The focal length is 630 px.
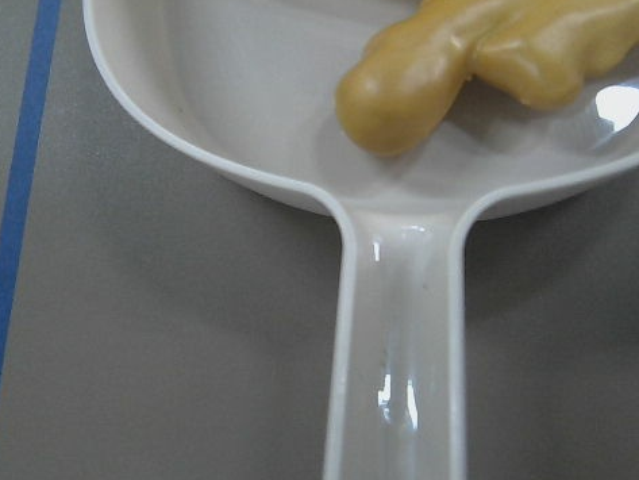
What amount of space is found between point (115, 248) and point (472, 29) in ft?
0.495

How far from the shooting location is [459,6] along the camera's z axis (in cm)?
21.4

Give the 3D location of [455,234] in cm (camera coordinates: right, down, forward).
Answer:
(3.3, -0.1, 15.3)

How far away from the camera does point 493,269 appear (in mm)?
219

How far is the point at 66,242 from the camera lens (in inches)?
9.50

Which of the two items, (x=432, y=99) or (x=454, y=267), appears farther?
(x=432, y=99)

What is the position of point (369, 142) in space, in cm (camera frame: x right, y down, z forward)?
(1.7, -3.3, 21.5)

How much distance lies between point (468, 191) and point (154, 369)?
130 millimetres

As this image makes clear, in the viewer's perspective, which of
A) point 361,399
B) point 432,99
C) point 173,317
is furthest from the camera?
point 173,317

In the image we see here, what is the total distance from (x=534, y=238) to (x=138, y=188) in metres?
0.148

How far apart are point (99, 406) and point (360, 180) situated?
12.5 centimetres

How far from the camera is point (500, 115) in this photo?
0.230 metres

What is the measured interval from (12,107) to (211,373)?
0.138 m

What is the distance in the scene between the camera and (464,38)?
0.212 meters

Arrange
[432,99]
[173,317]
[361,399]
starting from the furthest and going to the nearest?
[173,317]
[432,99]
[361,399]

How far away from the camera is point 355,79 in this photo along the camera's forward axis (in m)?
0.211

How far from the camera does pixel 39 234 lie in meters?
0.243

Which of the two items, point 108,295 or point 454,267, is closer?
point 454,267

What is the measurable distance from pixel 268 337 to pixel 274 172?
0.200 ft

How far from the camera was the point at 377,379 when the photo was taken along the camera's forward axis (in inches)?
6.01

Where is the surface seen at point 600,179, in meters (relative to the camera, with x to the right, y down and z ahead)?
(0.074, -0.016, 0.167)

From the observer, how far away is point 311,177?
0.763 ft

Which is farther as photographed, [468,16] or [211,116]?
[211,116]
